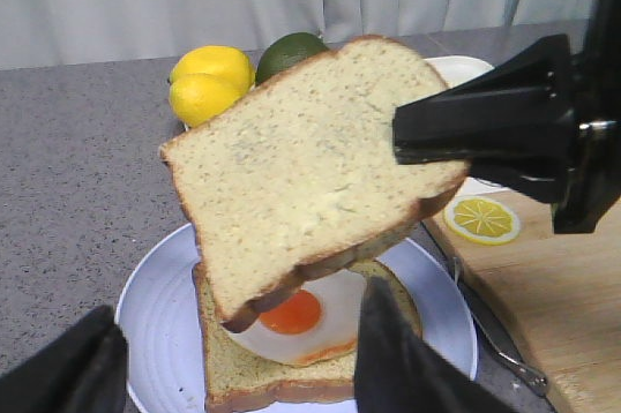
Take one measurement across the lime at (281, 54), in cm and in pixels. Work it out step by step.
Real size ≈ 7.1 cm
Edges: (257, 67), (317, 37)
Size in pixels = √((317 − 257)² + (67 − 37)²) = 67 px
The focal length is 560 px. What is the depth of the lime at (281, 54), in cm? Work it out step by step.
Depth = focal length × real size ÷ size in pixels = 560 × 7.1 ÷ 67 = 59.3 cm
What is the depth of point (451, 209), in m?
0.45
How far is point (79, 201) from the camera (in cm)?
49.6
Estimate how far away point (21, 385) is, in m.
0.08
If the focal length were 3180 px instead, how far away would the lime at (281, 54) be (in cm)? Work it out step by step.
Depth = focal length × real size ÷ size in pixels = 3180 × 7.1 ÷ 67 = 337.0 cm
